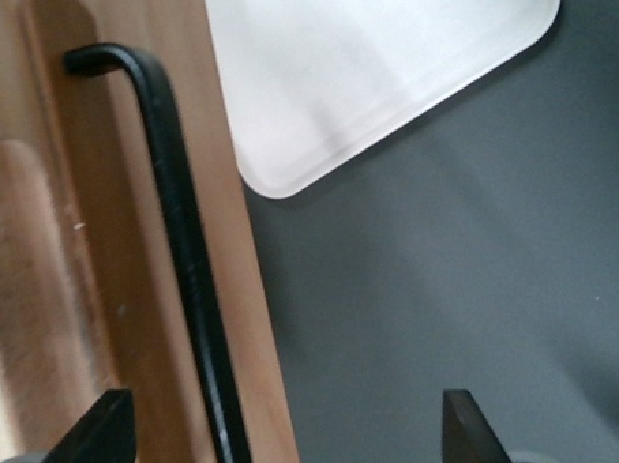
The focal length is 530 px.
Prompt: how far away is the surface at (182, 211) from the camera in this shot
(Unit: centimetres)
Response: 16.2 cm

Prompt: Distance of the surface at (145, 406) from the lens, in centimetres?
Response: 18.1 cm

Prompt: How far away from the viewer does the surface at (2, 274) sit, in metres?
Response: 0.150 m

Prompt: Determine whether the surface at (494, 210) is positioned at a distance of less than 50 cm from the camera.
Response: Yes

